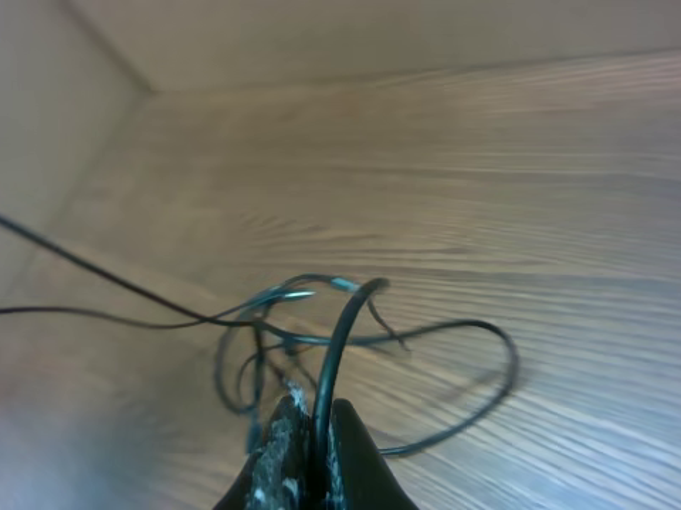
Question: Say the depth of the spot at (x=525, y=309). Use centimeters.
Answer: 40.5

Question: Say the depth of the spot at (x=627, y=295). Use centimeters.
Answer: 37.4

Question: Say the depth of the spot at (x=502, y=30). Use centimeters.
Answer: 52.6

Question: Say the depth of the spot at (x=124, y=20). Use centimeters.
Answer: 83.2

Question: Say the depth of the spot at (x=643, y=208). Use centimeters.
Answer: 40.2

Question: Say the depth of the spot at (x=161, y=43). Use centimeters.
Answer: 84.2

